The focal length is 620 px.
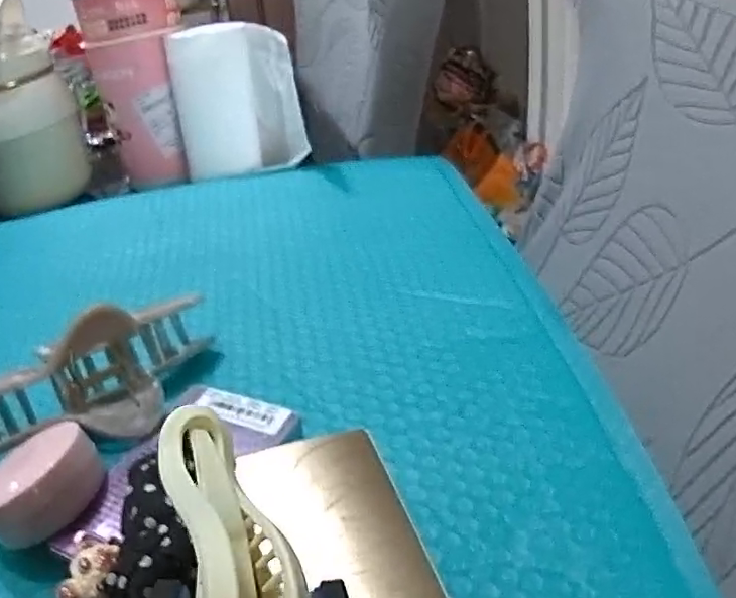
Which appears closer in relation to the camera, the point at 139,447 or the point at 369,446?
the point at 369,446

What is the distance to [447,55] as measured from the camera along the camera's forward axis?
2562 millimetres

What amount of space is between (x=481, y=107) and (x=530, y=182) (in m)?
0.43

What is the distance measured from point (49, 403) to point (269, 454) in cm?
11.9

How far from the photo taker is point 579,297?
1.337ft

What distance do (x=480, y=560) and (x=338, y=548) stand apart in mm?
59

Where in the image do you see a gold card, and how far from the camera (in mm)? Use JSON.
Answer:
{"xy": [363, 543], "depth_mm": 151}

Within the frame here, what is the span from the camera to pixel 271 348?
0.917 feet

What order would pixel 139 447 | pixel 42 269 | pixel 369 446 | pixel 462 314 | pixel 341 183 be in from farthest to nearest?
1. pixel 341 183
2. pixel 42 269
3. pixel 462 314
4. pixel 139 447
5. pixel 369 446

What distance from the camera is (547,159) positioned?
1960mm

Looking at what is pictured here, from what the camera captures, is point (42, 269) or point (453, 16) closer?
point (42, 269)

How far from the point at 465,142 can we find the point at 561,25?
0.56 m

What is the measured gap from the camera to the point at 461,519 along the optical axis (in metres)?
0.20

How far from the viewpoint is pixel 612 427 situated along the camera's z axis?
0.23 metres

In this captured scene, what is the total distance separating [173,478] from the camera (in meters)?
0.13

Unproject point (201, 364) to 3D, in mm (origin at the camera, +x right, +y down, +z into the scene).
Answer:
(-75, 29, 272)

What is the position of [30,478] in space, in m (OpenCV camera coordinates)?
(-0.106, 0.054, 0.170)

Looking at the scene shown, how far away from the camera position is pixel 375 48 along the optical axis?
567 mm
